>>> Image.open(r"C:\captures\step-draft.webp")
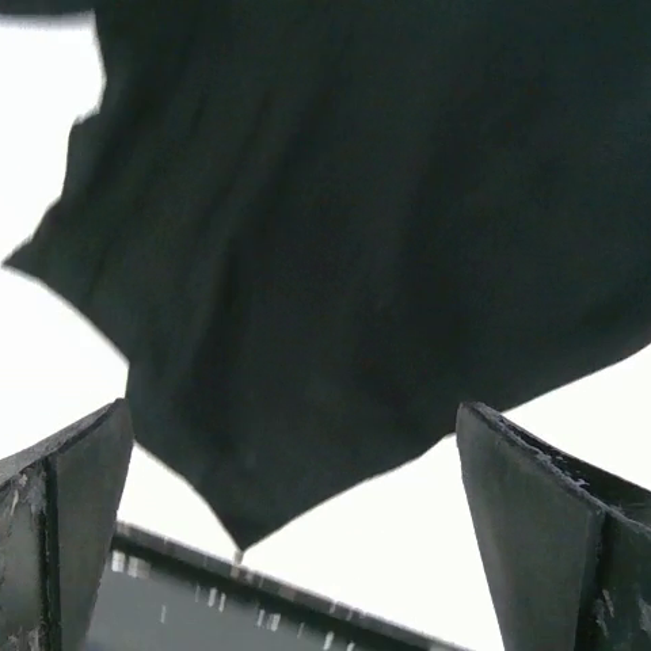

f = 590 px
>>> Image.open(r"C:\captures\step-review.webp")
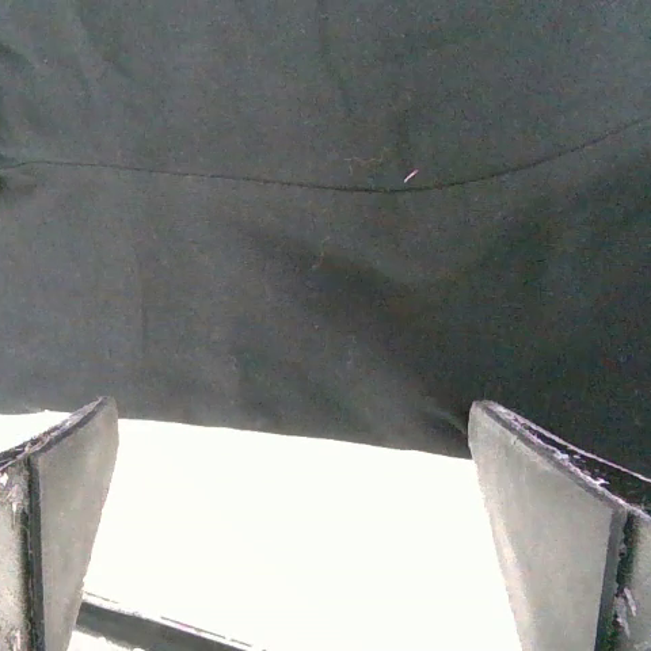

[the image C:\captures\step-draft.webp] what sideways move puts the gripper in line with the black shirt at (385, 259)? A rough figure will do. 3 centimetres right
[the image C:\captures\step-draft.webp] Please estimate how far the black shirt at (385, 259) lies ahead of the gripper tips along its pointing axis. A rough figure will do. around 7 centimetres
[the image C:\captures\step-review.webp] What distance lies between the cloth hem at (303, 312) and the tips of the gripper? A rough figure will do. around 4 centimetres
